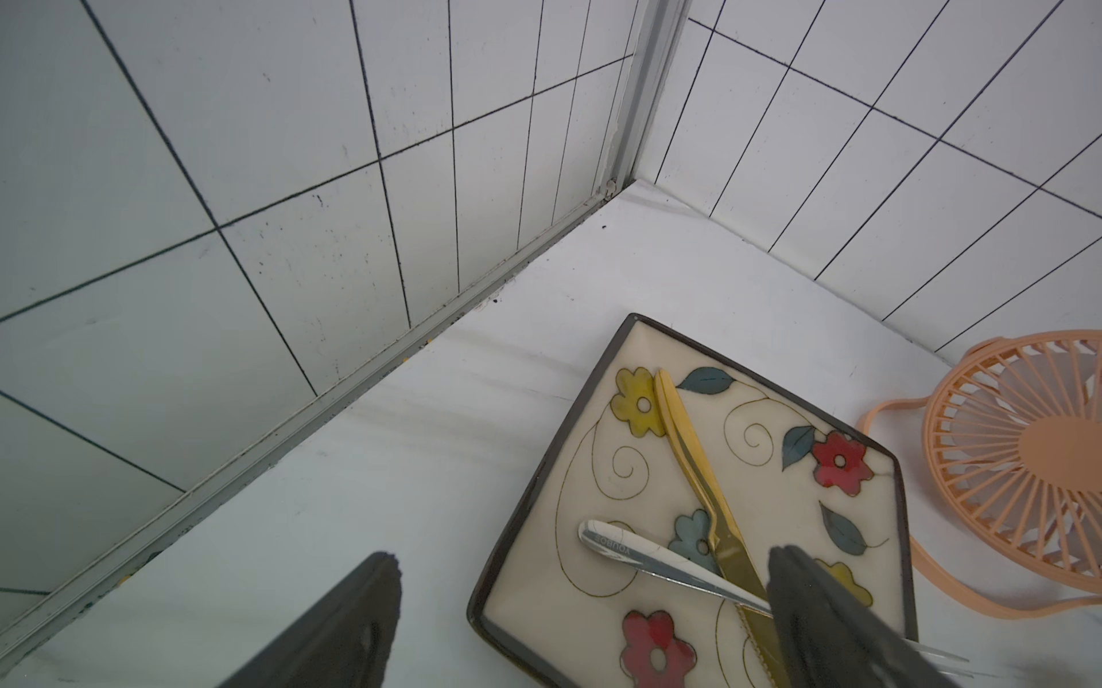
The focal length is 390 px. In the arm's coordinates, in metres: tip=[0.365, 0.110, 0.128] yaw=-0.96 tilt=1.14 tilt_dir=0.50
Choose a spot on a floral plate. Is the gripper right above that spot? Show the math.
Floral plate: pixel (769, 506)
Going straight down, the gripper lands at: (511, 607)
Error right in the image ≈ 0.152 m
Error up in the image ≈ 0.051 m
Image right, in the arm's axes = (cos(yaw), sin(yaw)) = (cos(-0.96), sin(-0.96)) = (0.574, -0.819)
Image up, in the arm's axes = (-sin(yaw), cos(yaw)) = (0.819, 0.574)
Move = error right * image right + error up * image up = 0.152 * (0.574, -0.819) + 0.051 * (0.819, 0.574) = (0.129, -0.095) m
New position = tip + move = (0.365, 0.110) + (0.129, -0.095) = (0.494, 0.015) m
Length of the move = sqrt(0.129^2 + (-0.095)^2) = 0.160 m
Lined up (within 0.02 m)? 0.160 >= 0.02, so no
